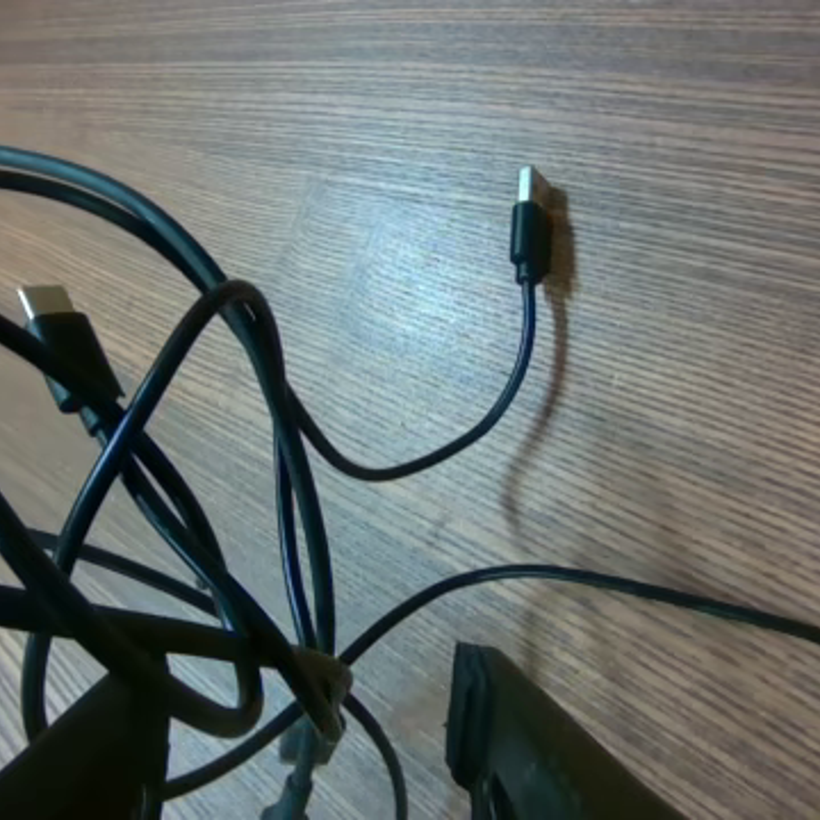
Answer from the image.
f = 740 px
**Looking down the gripper's axis, how far ahead of the tips is the small plug seen at column 534, row 203, in m?**
0.148 meters

**For a straight-on approach to the small plug seen at column 534, row 203, what lateral and vertical repositioning does the gripper need first, in m?**
Right 0.061 meters, up 0.036 meters

